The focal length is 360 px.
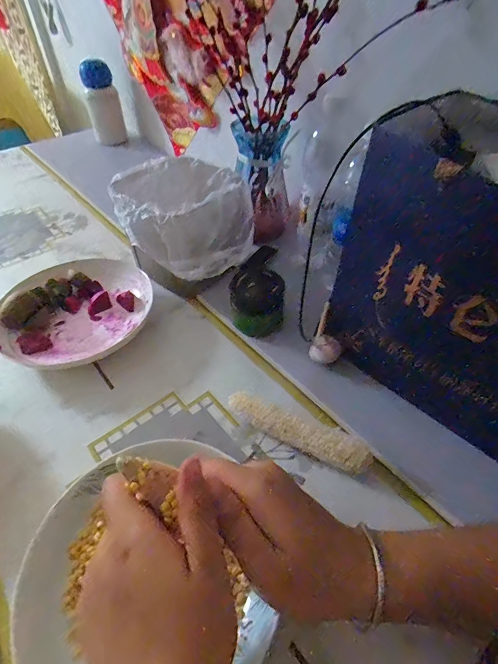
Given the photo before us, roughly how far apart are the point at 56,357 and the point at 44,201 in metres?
0.47

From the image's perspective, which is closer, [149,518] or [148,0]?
[149,518]

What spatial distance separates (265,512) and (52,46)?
1.54 m

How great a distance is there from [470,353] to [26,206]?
833 mm

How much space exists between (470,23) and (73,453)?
0.57 meters

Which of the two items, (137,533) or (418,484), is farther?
(418,484)

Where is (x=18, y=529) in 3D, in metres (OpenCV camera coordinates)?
(-0.212, 0.182, 0.332)

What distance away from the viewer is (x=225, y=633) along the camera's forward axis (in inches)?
7.51

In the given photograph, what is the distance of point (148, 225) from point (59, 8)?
104.3cm

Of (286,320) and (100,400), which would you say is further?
(286,320)

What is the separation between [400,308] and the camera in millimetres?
342

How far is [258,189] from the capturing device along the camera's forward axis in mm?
598

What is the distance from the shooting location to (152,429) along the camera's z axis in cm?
40.2

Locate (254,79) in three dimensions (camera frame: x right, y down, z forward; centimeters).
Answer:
(0.9, -38.9, 55.5)

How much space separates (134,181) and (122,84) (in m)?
0.75

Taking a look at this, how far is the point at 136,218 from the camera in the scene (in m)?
0.45

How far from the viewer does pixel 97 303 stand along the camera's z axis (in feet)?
1.69

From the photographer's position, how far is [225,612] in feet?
0.64

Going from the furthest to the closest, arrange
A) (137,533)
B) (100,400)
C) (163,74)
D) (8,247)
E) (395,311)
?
1. (163,74)
2. (8,247)
3. (100,400)
4. (395,311)
5. (137,533)

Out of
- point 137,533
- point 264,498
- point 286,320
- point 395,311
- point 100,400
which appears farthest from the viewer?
point 286,320

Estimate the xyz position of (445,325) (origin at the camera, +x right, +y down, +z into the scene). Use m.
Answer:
(0.170, -0.006, 0.311)

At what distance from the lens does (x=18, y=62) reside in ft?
4.71

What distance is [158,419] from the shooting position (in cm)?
41.0
